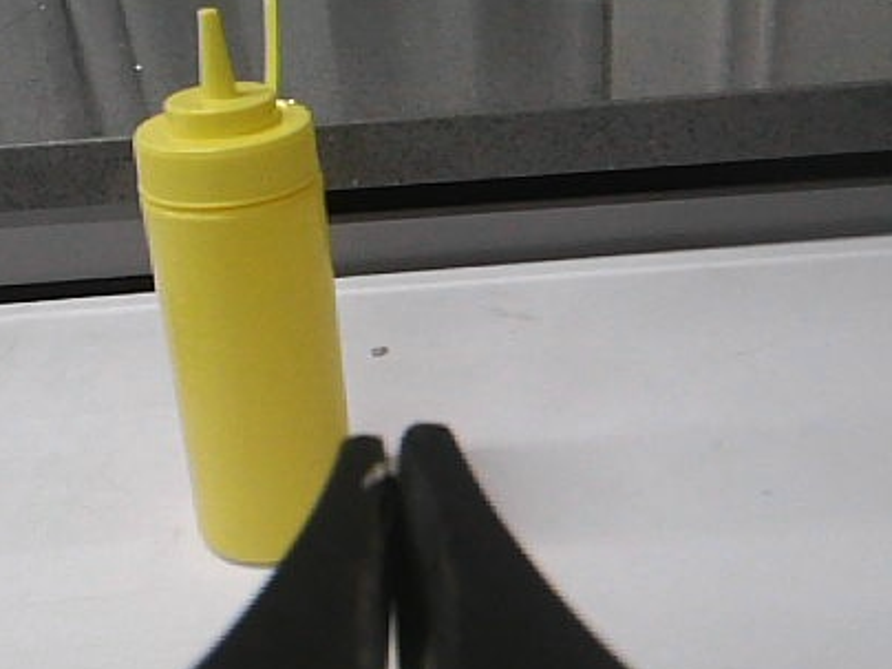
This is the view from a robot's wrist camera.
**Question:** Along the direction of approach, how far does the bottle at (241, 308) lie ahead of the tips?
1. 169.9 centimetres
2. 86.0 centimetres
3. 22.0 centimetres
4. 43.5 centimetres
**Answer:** 3

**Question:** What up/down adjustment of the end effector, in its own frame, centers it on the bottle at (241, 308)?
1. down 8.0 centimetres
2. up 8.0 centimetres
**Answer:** 1

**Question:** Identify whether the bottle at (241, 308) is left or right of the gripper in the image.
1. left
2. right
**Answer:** 1

